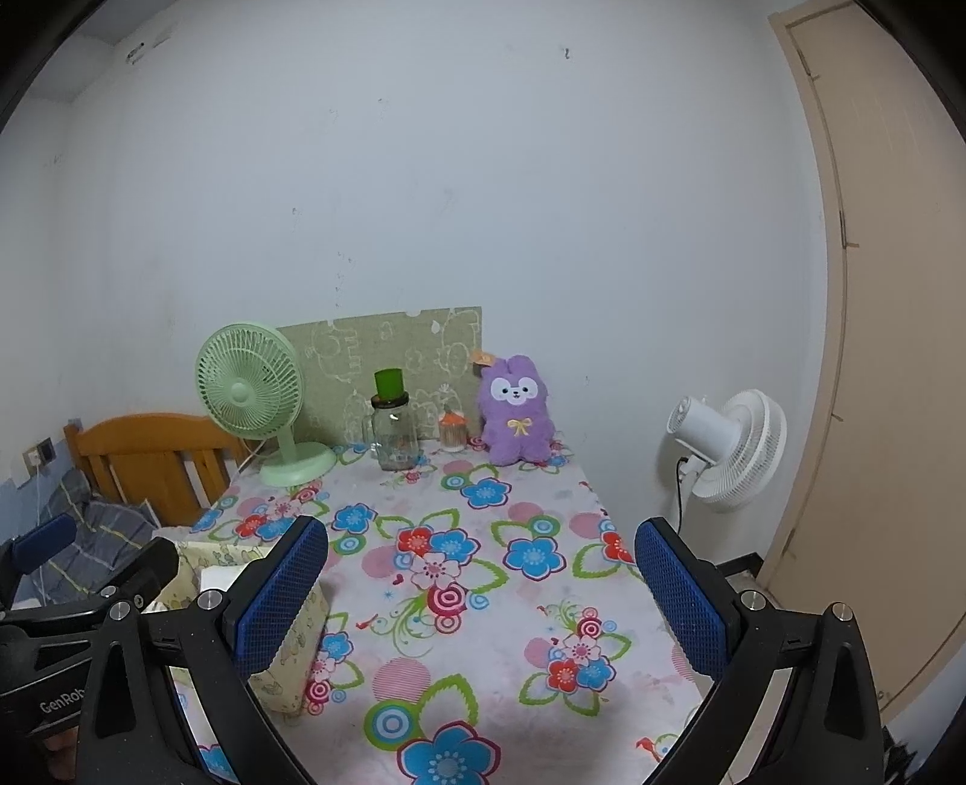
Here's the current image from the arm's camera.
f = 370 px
Q: Would you mind estimating how wide the purple plush at <518, 429> is?
Options: 20.1 centimeters | 12.4 centimeters
A: 12.4 centimeters
Q: which of the green desk fan at <249, 383> and the white fan at <736, 445> does the camera see from farther away
Options: the green desk fan | the white fan
A: the white fan
Q: What distance is the purple plush at <518, 429> from the camera at?
Options: 68.7 centimeters | 40.9 centimeters
A: 68.7 centimeters
Q: Could you tell me how far apart the green desk fan at <249, 383> and the purple plush at <518, 429> really are?
Options: 48.6 centimeters | 33.9 centimeters | 23.6 centimeters | 16.4 centimeters
A: 48.6 centimeters
